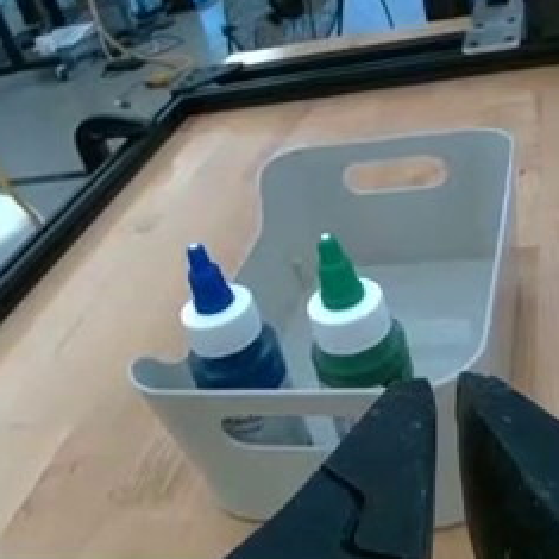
From where this photo was taken, how far away is the green-tipped bottle @ (362, 357), in mm? Use a full sentence.
Answer:
The z-distance from the camera to the green-tipped bottle @ (362, 357) is 266 mm.
What's the actual width across the green-tipped bottle @ (362, 357), in mm? Use a full sentence.
Answer:
For the green-tipped bottle @ (362, 357), the width is 27 mm.
Check the length of the green-tipped bottle @ (362, 357). In mm, please. Use a full sentence.
Answer:
Lengthwise, the green-tipped bottle @ (362, 357) comes in at around 46 mm.
